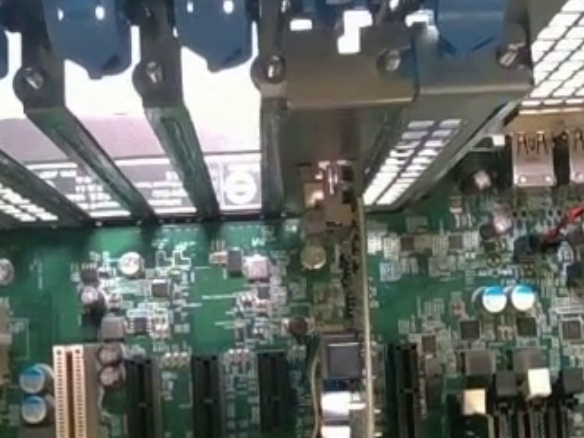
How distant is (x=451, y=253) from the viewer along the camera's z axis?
0.232m

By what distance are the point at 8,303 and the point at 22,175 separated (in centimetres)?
7.2

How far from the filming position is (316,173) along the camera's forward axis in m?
0.177

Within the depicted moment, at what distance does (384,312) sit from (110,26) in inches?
5.58

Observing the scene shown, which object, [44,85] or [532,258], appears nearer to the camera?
[44,85]

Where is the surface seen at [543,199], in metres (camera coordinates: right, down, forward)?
(0.082, -0.006, 0.235)

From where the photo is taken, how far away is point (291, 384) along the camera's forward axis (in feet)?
0.725

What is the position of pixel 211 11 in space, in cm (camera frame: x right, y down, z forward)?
(-1.2, -3.2, 11.4)

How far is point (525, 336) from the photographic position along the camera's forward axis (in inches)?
8.98

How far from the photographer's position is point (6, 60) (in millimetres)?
120

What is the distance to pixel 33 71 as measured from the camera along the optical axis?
123mm

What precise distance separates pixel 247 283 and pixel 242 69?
11.2 cm

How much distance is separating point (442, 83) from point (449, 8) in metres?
0.015

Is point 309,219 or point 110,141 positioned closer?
point 110,141

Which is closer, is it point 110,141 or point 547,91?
point 110,141

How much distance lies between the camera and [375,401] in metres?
0.221

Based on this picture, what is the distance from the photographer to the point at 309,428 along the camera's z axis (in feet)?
0.721
